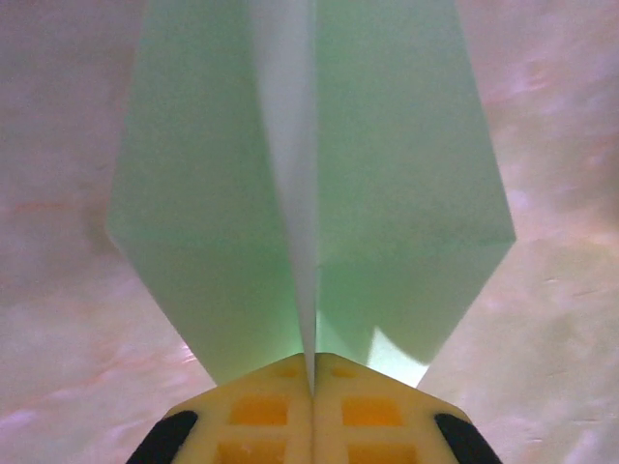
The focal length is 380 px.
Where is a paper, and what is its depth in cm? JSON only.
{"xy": [308, 174], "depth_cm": 11.7}
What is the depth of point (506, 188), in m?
0.133
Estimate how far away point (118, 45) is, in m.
0.099
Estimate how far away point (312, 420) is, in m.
0.062
